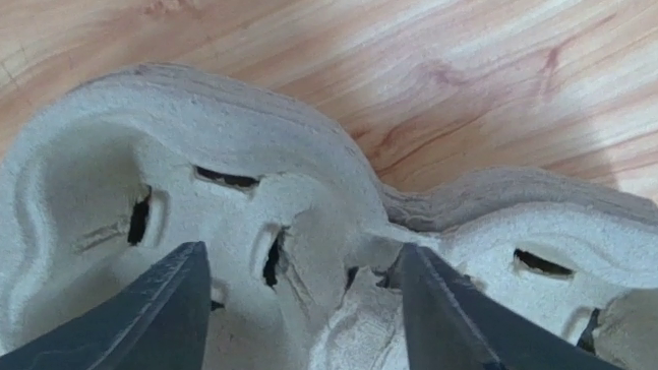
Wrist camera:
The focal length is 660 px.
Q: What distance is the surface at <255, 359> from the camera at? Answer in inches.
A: About 7in
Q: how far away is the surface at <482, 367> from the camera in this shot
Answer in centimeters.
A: About 8cm
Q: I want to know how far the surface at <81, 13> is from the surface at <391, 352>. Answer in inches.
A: About 6in
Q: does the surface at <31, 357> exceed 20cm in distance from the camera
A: No
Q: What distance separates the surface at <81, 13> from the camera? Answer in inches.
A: About 9in
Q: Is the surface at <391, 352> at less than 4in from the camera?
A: No
